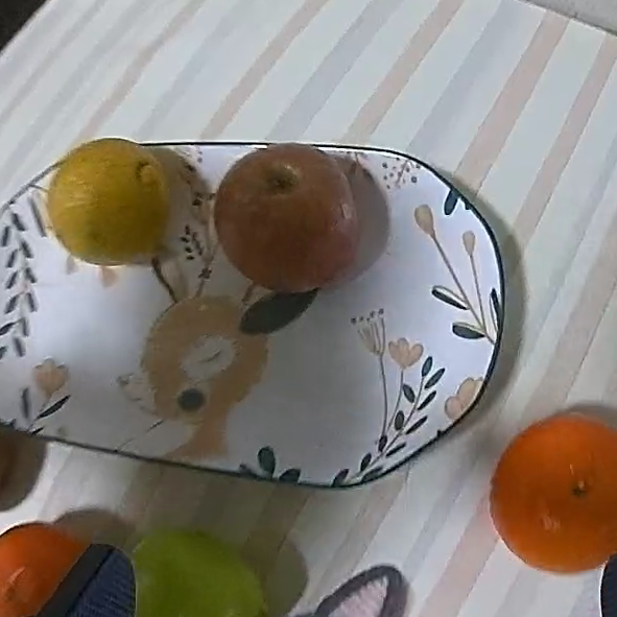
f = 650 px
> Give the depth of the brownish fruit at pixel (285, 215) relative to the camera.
0.250 meters.
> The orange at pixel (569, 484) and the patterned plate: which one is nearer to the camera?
The orange.
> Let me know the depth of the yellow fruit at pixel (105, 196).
0.265 meters.
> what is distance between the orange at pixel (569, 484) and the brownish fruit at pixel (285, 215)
0.150 meters.
